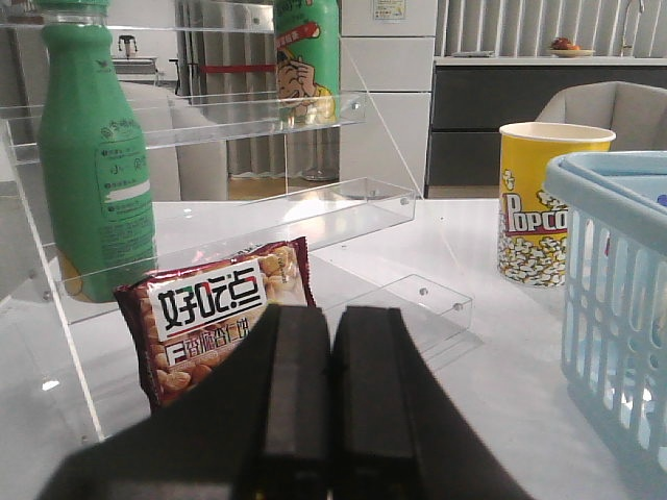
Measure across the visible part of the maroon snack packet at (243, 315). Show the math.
True span ~ 13.2 cm
Edges: (136, 347), (312, 296)
Span in the image = sqrt((312 - 136)**2 + (347 - 296)**2) = 183 px
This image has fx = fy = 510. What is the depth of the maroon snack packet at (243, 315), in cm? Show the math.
Distance = focal length * true span / span in the image = 510 * 13.2 / 183 = 36.8 cm
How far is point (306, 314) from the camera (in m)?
0.110
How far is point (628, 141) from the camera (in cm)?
162.2
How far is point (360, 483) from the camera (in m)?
0.069
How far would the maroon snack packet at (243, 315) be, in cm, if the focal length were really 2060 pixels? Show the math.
Distance = focal length * true span / span in the image = 2060 * 13.2 / 183 = 148.6 cm
